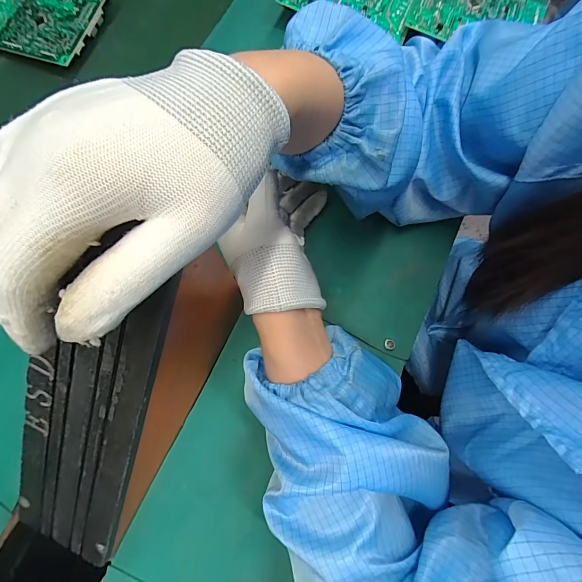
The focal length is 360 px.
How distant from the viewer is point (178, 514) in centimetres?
28.7

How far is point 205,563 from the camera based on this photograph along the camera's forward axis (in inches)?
11.07

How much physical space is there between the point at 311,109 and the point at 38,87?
0.38m

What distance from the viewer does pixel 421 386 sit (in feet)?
1.49

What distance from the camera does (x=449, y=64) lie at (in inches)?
9.85

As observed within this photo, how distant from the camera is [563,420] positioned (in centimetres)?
18.7

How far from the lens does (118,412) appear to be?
0.21 m

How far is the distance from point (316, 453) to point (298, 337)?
76 mm

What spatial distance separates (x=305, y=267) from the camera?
0.28 meters

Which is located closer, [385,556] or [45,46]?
[385,556]

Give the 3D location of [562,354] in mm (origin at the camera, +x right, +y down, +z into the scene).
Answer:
(164, 38, 213)

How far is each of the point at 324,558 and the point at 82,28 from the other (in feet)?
1.80

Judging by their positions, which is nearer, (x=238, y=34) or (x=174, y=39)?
(x=238, y=34)

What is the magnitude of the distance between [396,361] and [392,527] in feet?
0.40

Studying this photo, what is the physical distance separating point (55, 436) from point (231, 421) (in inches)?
4.95

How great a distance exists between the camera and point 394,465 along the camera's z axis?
235 millimetres

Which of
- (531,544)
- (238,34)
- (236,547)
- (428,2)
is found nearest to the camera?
(531,544)

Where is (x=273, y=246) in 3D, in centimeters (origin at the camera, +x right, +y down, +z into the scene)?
(-1.2, -3.2, 25.1)

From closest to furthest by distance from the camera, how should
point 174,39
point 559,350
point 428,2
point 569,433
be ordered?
point 569,433 → point 559,350 → point 428,2 → point 174,39

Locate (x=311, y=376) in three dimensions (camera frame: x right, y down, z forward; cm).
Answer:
(1.5, 5.8, 24.6)

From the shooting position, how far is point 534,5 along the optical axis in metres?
0.39

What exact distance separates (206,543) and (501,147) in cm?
36.7

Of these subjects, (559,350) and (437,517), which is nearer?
(559,350)
